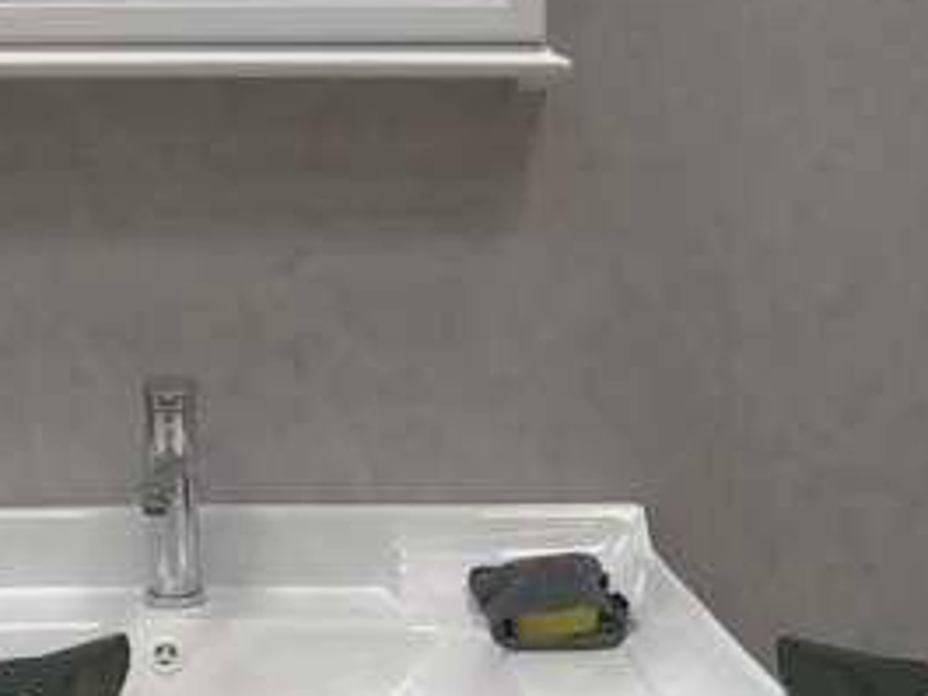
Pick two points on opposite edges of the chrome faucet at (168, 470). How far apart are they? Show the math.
Real span: about 19.2 cm
Opposite edges: (165, 378), (174, 606)
Span in the image = sqrt((174 - 165)^2 + (606 - 378)^2) = 228 px
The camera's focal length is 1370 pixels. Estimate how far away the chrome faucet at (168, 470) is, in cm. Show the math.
Depth = focal length * real span / span in the image = 1370 * 19.2 / 228 = 115.4 cm
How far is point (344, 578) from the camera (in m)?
1.19
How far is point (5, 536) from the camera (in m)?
1.19
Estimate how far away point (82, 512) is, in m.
1.20
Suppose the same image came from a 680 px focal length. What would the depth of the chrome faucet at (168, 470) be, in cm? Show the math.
Depth = focal length * real span / span in the image = 680 * 19.2 / 228 = 57.3 cm
